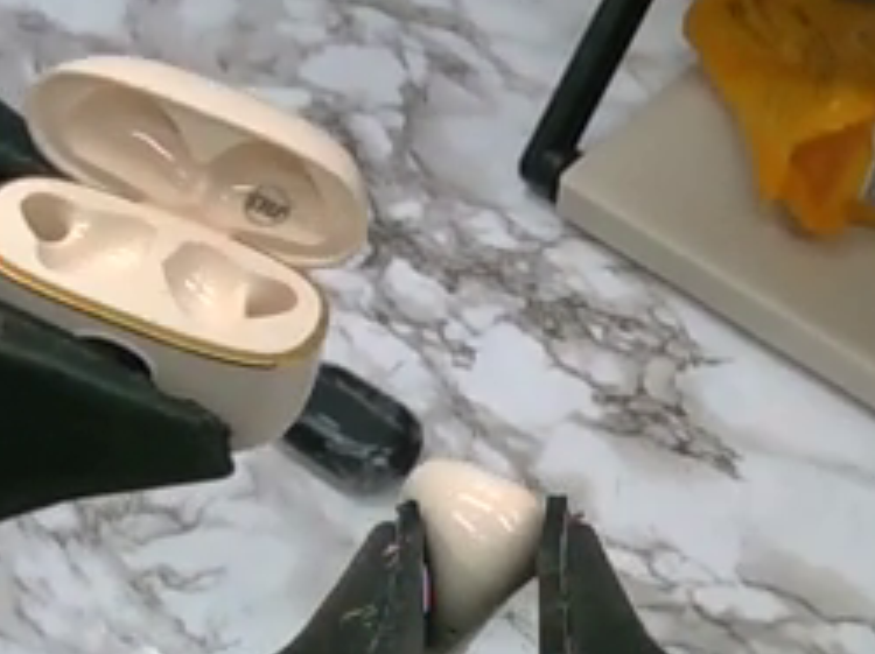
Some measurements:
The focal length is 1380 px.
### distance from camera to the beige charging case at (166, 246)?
Its depth is about 19.8 centimetres.

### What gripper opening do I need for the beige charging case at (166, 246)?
Roughly 4.7 centimetres.

